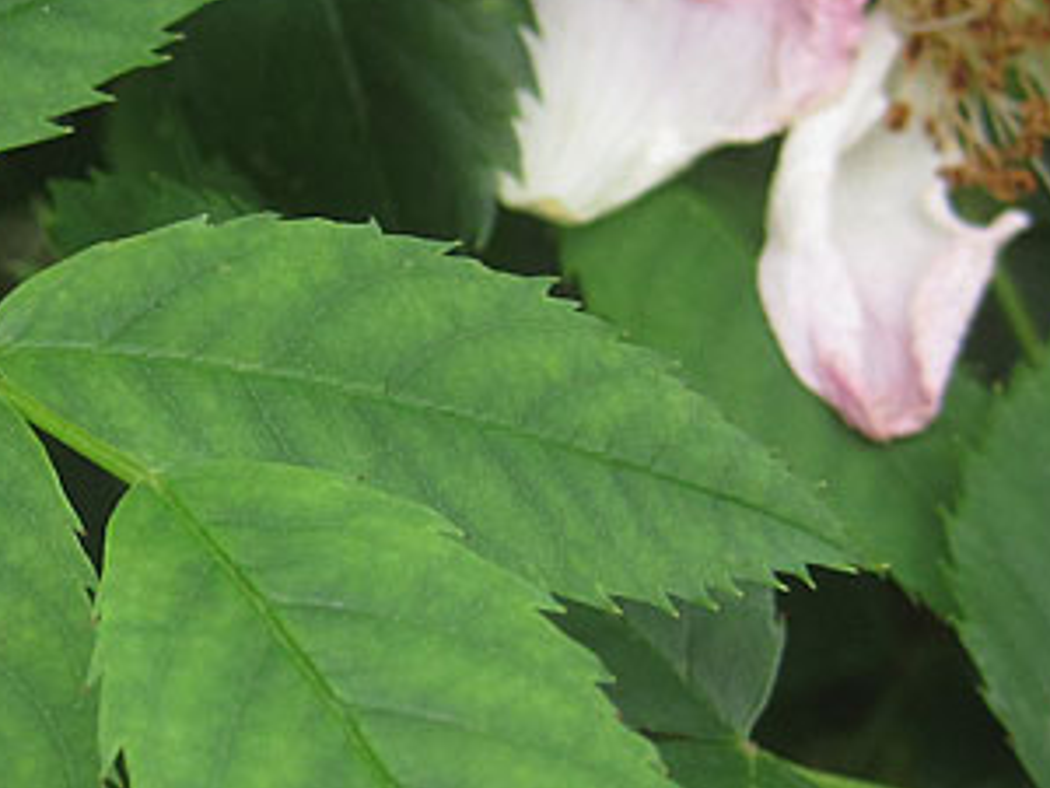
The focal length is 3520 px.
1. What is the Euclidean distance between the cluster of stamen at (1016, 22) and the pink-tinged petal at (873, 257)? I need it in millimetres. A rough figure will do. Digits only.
15
